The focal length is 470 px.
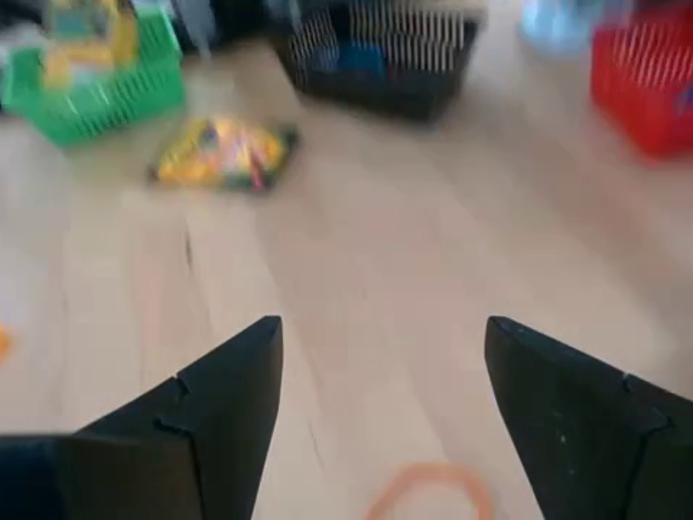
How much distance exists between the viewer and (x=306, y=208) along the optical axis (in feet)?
1.140

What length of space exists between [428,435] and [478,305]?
0.084 m

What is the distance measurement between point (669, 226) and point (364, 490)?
250 mm

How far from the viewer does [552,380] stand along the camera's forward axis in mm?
79

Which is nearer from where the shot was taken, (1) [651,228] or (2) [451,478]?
(2) [451,478]

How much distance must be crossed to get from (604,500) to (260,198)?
32.1cm

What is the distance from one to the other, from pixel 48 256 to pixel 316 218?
8.00 inches

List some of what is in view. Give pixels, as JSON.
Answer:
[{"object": "orange band", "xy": [428, 490]}]

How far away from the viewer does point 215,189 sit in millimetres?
372

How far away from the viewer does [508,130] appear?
1.231 ft

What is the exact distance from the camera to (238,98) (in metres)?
0.450

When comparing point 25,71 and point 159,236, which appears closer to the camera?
point 159,236

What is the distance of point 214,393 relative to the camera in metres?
0.068

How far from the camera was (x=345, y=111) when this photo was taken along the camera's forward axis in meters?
0.415

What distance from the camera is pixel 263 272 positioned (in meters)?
0.315

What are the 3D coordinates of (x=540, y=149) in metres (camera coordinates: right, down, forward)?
(0.148, -0.085, 0.357)

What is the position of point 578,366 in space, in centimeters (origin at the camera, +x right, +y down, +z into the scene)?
(3.9, 1.8, 7.9)
